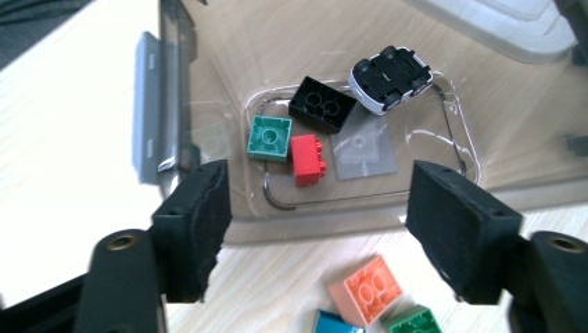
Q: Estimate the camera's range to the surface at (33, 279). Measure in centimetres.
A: 24.0 centimetres
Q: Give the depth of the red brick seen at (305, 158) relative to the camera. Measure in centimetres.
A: 22.6 centimetres
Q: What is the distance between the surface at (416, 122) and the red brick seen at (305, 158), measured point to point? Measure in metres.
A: 0.114 metres
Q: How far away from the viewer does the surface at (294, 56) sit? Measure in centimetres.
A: 29.2 centimetres
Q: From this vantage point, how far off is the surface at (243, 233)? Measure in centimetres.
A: 11.6 centimetres
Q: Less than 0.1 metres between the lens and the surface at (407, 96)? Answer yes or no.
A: no
